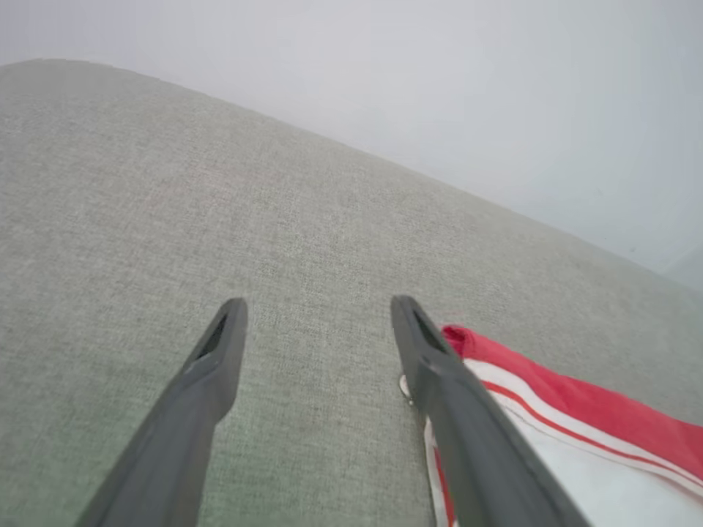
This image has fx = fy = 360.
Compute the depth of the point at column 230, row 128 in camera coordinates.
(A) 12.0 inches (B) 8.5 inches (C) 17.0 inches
(A)
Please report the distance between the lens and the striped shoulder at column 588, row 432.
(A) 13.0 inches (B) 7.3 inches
(B)
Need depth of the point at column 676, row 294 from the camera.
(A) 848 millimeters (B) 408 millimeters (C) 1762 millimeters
(B)
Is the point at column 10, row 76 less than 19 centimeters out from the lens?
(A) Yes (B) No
(B)
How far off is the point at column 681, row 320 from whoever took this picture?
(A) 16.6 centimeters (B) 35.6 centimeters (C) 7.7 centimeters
(B)
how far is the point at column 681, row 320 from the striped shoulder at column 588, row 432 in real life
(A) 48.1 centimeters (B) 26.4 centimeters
(B)
